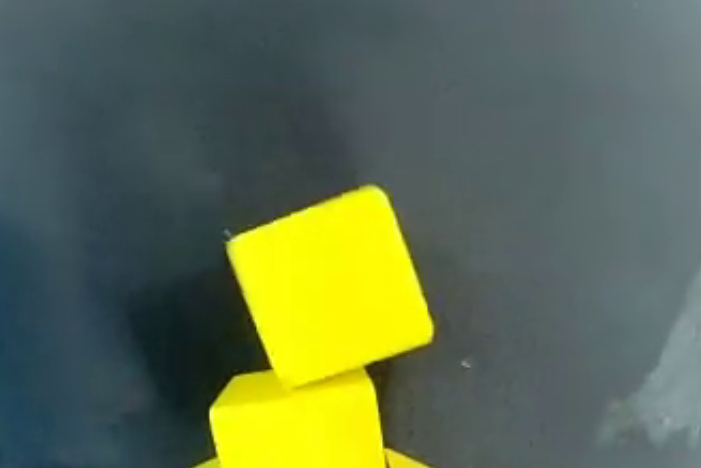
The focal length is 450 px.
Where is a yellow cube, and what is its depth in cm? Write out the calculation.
Pixel: (325, 274)
Opposite edges: (253, 317), (408, 260)
Apparent span = sqrt((408 - 253)^2 + (317 - 260)^2) = 165 px
Physical span ≈ 2.8 cm
Distance = focal length * physical span / apparent span = 450 * 2.8 / 165 = 7.6 cm
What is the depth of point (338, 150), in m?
0.107
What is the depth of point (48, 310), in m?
0.112
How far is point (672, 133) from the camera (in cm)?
10.2
